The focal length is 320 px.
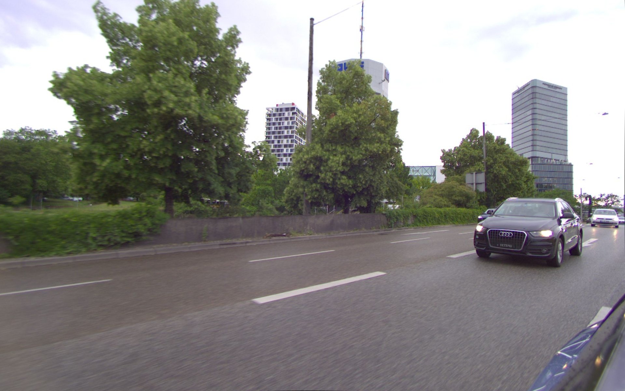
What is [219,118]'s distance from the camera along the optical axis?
10343mm

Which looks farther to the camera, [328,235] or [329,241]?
[328,235]

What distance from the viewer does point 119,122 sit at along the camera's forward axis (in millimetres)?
10435

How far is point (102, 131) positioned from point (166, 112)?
2.80 meters

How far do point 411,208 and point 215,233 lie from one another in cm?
1342

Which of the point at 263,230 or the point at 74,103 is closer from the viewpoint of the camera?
the point at 74,103

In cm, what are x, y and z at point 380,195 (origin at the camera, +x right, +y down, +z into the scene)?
(428, 20, 1933)

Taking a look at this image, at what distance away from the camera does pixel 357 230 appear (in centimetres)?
1591

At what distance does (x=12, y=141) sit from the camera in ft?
244

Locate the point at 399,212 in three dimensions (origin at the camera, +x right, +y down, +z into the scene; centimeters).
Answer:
(543, 121, 1914)

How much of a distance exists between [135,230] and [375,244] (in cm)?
769

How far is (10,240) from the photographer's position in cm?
819

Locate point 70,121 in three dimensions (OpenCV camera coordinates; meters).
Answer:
(-7.40, -2.10, 10.04)

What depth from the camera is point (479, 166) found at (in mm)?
37347

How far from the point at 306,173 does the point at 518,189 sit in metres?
41.0

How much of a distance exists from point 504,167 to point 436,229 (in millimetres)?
24663

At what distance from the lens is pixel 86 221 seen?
29.8 ft

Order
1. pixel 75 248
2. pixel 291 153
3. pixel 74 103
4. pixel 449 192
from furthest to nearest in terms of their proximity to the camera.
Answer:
1. pixel 449 192
2. pixel 291 153
3. pixel 74 103
4. pixel 75 248

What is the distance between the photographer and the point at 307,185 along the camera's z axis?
16.3 metres

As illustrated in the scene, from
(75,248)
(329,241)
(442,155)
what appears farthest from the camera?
(442,155)

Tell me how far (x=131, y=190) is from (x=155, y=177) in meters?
4.85

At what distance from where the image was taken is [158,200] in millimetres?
10525

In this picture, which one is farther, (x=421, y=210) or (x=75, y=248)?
(x=421, y=210)
